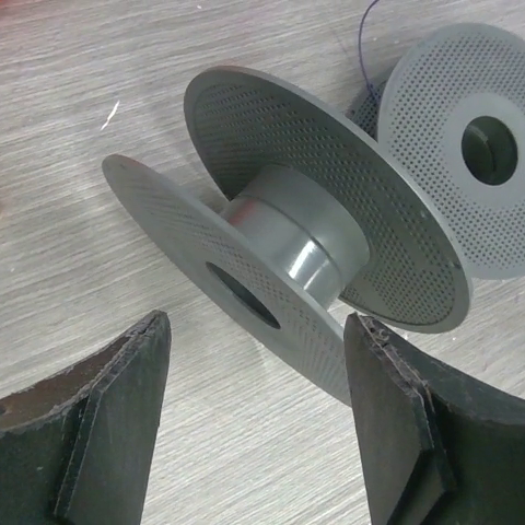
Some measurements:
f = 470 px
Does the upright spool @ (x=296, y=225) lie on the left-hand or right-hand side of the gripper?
Right, judging by the image.
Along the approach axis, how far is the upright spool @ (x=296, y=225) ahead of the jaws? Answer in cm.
The upright spool @ (x=296, y=225) is 8.0 cm ahead.
